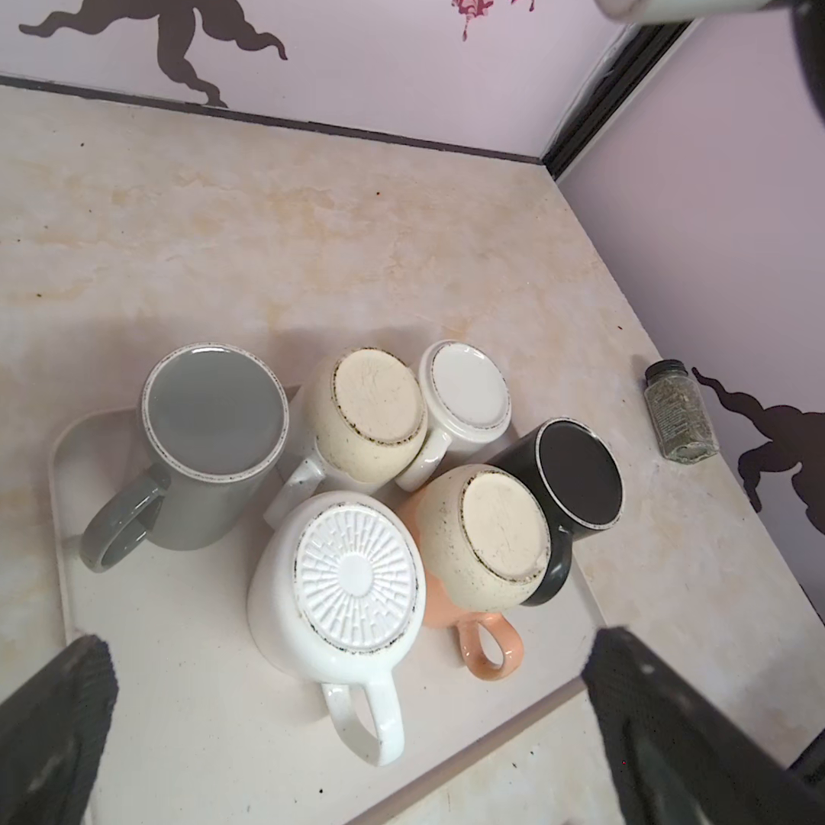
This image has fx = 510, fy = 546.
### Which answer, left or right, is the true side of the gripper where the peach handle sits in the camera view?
right

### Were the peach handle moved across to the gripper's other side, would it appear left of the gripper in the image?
yes

